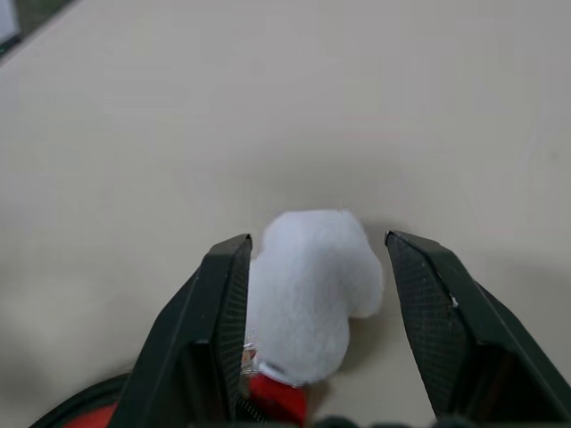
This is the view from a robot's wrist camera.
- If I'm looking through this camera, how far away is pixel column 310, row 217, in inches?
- 5.2 in
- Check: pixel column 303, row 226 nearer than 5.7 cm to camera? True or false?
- false
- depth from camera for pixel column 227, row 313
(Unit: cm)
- 6.9 cm
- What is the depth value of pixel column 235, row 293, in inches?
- 3.0 in
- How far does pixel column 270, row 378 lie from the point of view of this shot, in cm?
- 12.5 cm
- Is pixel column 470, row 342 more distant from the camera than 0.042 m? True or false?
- true
